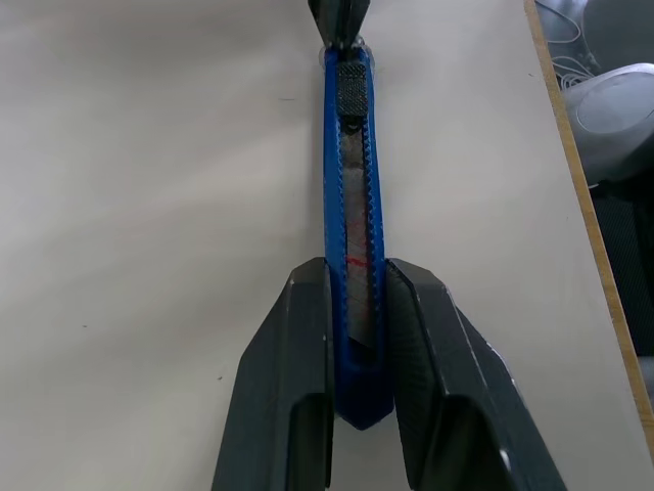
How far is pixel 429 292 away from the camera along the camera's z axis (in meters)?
0.07

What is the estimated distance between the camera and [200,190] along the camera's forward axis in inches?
4.57

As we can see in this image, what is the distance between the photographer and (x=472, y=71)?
0.14m

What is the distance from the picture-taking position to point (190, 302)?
102 millimetres

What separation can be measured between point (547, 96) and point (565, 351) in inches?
3.53

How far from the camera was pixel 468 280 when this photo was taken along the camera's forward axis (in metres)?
0.11

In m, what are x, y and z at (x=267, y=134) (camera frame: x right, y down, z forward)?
(-0.019, -0.035, 0.126)

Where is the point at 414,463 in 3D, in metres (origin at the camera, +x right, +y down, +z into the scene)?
(0.015, 0.037, 0.068)

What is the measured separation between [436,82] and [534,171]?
45 millimetres

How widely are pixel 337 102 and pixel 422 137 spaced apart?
0.100 ft

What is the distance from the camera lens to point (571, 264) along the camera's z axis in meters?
0.11

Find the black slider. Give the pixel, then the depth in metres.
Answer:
(353, 89), 0.116 metres

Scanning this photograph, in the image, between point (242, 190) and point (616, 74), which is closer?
point (242, 190)

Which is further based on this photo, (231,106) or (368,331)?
(231,106)

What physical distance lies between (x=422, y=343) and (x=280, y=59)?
113 millimetres

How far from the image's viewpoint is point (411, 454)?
0.07 metres

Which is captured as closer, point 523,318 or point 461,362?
point 461,362

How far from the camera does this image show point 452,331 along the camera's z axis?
0.07m
